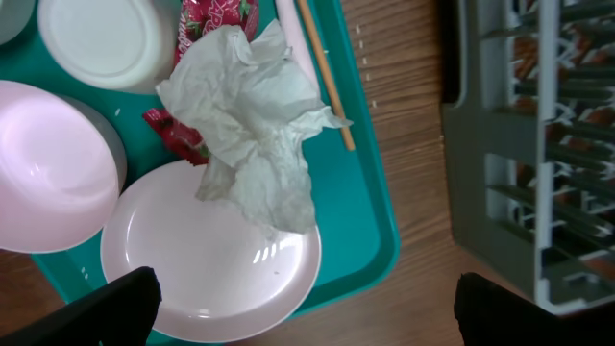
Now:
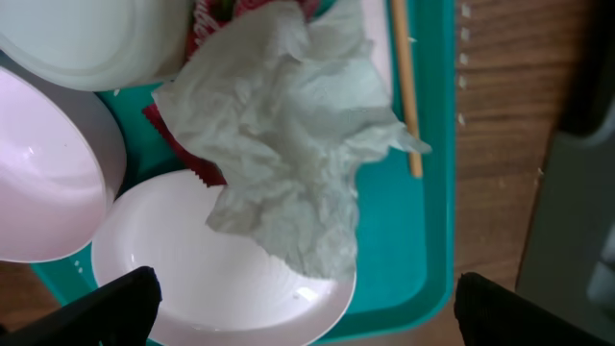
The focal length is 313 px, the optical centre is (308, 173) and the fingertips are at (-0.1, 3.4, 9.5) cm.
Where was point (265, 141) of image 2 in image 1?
[231, 114]
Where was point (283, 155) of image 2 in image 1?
[244, 125]
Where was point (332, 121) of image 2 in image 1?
[279, 111]
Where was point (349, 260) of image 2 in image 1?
[309, 218]
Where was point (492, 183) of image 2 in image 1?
[409, 149]
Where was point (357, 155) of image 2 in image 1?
[301, 132]
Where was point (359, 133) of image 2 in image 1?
[299, 117]
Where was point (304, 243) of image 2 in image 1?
[271, 199]
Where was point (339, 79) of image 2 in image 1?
[278, 79]
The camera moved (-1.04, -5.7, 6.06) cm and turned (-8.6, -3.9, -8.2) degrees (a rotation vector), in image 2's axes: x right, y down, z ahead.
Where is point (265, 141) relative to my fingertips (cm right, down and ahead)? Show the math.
Same point in image 1: (231, 114)
Lens distortion: small
With the camera's turn undone = (231, 114) rotated by (8.6, 3.9, 8.2) degrees = (263, 55)
Parallax in y = 55 - 141 = -86 px
Pixels from centre = 55 - 173 = -118 px
Depth = (focal length * move down - pixels from centre * move ahead) / parallax = (313 * (-5.7) - (-118) * 6.06) / (-86) = (-1784.1 - (-715.08)) / (-86) = -1069.02 / (-86) = 12.4 cm
Right of the camera = (x - centre x) * depth / focal length = (265 - 308) * 12.4 / 313 = -1.7 cm
Down from the camera = (y - centre y) * depth / focal length = (141 - 173) * 12.4 / 313 = -1.3 cm
Offset = (right, down, depth) - fingertips = (-1.7, -1.3, 12.4) - (-0.1, 3.4, 9.5) = (-1.6, -4.7, 2.9) cm
Would closing now pinch that exact spot? no
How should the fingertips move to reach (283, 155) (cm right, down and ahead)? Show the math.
Same point in image 1: (244, 125)
Lens distortion: small
With the camera's turn undone = (244, 125) rotated by (8.6, 3.9, 8.2) degrees = (275, 69)
Parallax in y = 69 - 155 = -86 px
Pixels from centre = 69 - 173 = -104 px
Depth = (focal length * move down - pixels from centre * move ahead) / parallax = (313 * (-5.7) - (-104) * 6.06) / (-86) = (-1784.1 - (-630.24)) / (-86) = -1153.86 / (-86) = 13.4 cm
Right of the camera = (x - centre x) * depth / focal length = (283 - 308) * 13.4 / 313 = -1.1 cm
Down from the camera = (y - centre y) * depth / focal length = (155 - 173) * 13.4 / 313 = -0.8 cm
Offset = (right, down, depth) - fingertips = (-1.1, -0.8, 13.4) - (-0.1, 3.4, 9.5) = (-1.0, -4.2, 3.9) cm
Would closing now pinch that exact spot? no
